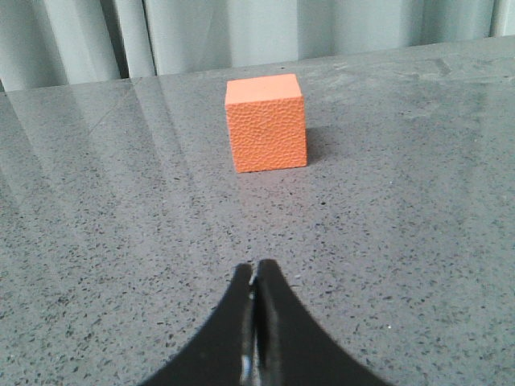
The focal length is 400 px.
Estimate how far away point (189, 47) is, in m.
0.632
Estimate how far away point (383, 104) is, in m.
0.422
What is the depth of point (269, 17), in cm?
60.7
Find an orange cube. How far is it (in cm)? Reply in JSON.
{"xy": [263, 104], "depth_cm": 29.4}
